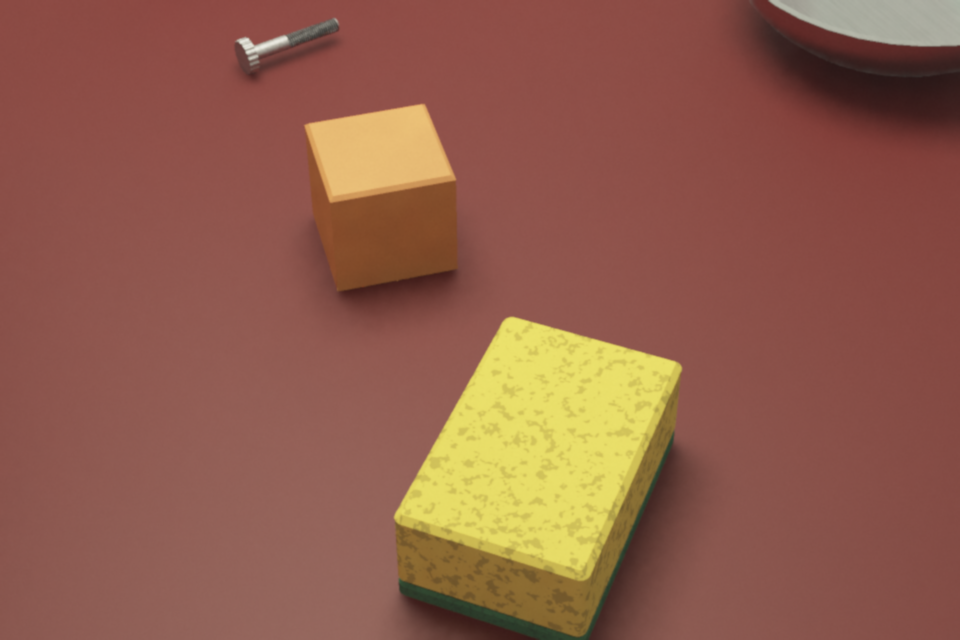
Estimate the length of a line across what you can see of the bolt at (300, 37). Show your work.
True span: about 4.4 cm
Opposite edges: (237, 59), (338, 25)
Span in the image = sqrt((338 - 237)^2 + (59 - 25)^2) = 107 px
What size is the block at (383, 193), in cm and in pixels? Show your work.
True span: about 5.9 cm
Opposite edges: (370, 113), (398, 279)
Span in the image = sqrt((398 - 370)^2 + (279 - 113)^2) = 168 px
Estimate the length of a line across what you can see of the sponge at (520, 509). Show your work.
True span: about 9.4 cm
Opposite edges: (474, 617), (593, 340)
Span in the image = sqrt((593 - 474)^2 + (617 - 340)^2) = 301 px
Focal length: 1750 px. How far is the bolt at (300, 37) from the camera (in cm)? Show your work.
Distance from the camera = focal length * true span / span in the image = 1750 * 4.4 / 107 = 72.0 cm
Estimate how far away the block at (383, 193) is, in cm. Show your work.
Distance from the camera = focal length * true span / span in the image = 1750 * 5.9 / 168 = 61.5 cm
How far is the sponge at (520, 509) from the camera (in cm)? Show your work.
Distance from the camera = focal length * true span / span in the image = 1750 * 9.4 / 301 = 54.7 cm
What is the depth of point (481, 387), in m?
0.526
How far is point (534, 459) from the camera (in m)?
0.506
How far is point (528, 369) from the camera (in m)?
0.532
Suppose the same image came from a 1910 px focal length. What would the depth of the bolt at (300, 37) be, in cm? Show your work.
Distance from the camera = focal length * true span / span in the image = 1910 * 4.4 / 107 = 78.5 cm
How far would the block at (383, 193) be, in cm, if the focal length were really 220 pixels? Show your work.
Distance from the camera = focal length * true span / span in the image = 220 * 5.9 / 168 = 7.7 cm
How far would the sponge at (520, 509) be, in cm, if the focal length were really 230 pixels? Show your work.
Distance from the camera = focal length * true span / span in the image = 230 * 9.4 / 301 = 7.2 cm
